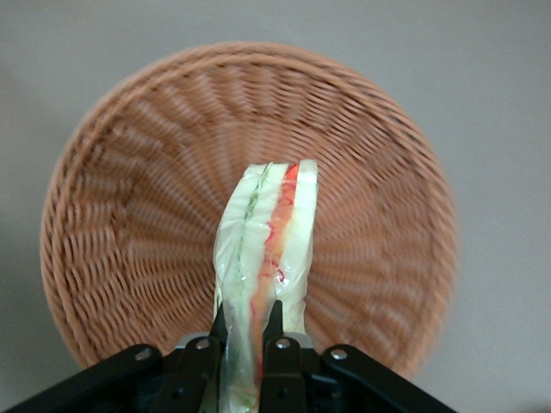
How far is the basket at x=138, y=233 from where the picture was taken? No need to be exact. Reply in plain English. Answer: The estimated depth of the basket at x=138, y=233 from the camera is 28 cm.
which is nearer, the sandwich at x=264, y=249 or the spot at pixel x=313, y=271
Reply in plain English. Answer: Checking the sandwich at x=264, y=249 against the spot at pixel x=313, y=271, the one with less depth is the sandwich at x=264, y=249.
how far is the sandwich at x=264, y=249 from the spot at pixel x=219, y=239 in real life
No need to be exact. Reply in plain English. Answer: The Euclidean distance from the spot at pixel x=219, y=239 to the sandwich at x=264, y=249 measures 2 cm.
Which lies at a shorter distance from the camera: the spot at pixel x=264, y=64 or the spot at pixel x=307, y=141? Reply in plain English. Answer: When the spot at pixel x=264, y=64 and the spot at pixel x=307, y=141 are compared by distance to the camera, the closer is the spot at pixel x=264, y=64.
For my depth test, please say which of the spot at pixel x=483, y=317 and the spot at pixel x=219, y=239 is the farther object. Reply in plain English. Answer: Of the pair the spot at pixel x=483, y=317 and the spot at pixel x=219, y=239, the one farther out is the spot at pixel x=483, y=317.
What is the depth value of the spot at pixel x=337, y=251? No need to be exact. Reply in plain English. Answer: The z-distance from the camera to the spot at pixel x=337, y=251 is 28 cm.
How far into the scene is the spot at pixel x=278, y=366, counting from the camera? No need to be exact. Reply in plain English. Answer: Looking through the camera, the spot at pixel x=278, y=366 is about 10 cm away.
